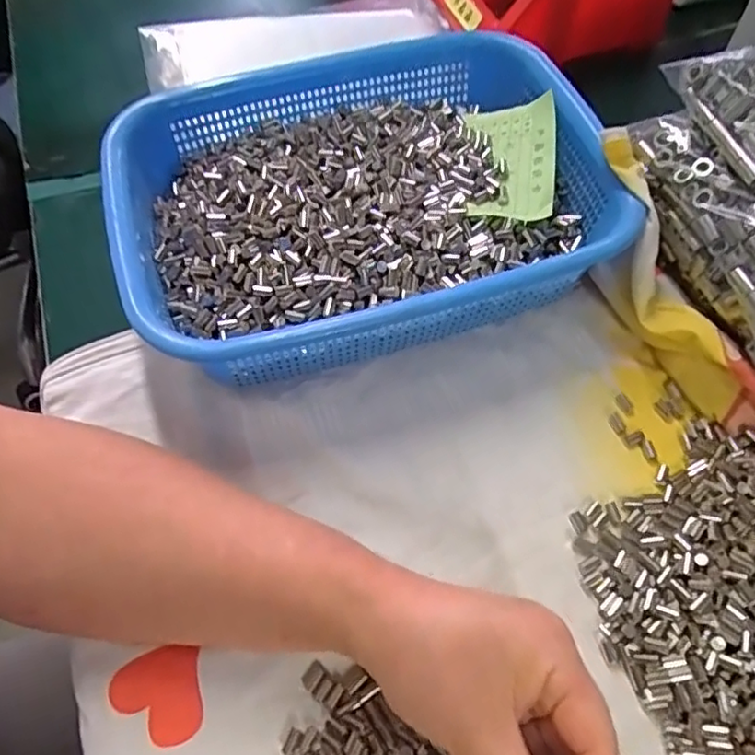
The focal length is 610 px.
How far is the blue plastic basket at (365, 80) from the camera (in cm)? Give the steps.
Edge pixels: (112, 261), (602, 151)
Real span: about 31.1 cm
Apparent span = sqrt((602 - 112)^2 + (261 - 151)^2) = 502 px
Depth = focal length * real span / apparent span = 610 * 31.1 / 502 = 37.8 cm
